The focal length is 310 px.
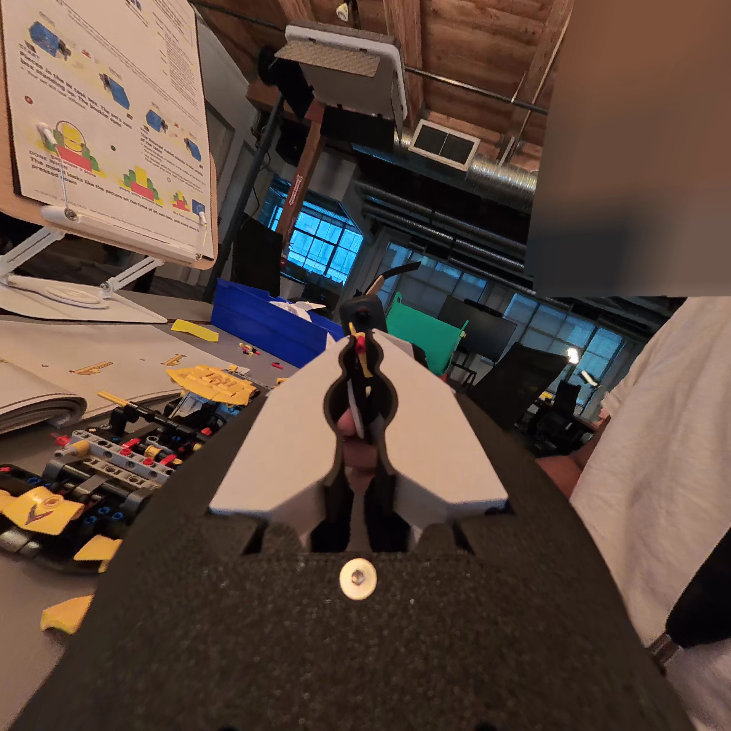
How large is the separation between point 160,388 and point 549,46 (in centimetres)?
334.0

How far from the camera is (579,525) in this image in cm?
6.1

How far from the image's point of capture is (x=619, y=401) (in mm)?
340

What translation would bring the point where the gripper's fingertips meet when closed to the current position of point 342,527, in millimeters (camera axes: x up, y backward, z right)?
(-147, -100, -19)

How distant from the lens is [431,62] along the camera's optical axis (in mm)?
3225

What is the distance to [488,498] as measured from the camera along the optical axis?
6.6cm

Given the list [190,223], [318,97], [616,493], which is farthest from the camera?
[318,97]

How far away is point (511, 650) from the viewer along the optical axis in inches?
1.67

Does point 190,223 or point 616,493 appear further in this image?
point 190,223

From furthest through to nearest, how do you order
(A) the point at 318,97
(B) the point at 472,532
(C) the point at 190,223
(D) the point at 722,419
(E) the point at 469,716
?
(A) the point at 318,97, (C) the point at 190,223, (D) the point at 722,419, (B) the point at 472,532, (E) the point at 469,716

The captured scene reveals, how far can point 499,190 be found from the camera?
11.182 ft

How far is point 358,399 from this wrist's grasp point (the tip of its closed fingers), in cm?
6.4

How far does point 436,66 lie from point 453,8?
2.216ft

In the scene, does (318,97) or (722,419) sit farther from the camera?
(318,97)

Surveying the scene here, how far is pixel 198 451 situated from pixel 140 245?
49.8 centimetres

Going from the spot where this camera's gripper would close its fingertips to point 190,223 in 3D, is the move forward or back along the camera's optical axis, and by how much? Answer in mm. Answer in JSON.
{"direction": "forward", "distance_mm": 380}

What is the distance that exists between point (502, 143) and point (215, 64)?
3.653 metres

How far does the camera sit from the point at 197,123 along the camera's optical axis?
0.543 meters

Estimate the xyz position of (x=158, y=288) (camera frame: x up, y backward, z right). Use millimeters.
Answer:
(889, -3535, -2385)

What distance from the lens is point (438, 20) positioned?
2.759m

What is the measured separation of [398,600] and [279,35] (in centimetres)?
561.0

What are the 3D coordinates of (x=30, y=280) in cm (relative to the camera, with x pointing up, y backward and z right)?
(13.1, -47.0, -51.3)

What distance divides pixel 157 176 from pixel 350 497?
54.5cm

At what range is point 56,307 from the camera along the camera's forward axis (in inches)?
16.68

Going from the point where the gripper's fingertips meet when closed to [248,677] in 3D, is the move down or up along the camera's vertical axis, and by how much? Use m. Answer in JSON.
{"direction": "down", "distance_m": 0.055}

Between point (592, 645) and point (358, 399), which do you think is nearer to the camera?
point (592, 645)

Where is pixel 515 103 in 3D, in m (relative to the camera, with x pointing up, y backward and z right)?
(2.124, -2.486, 1.217)
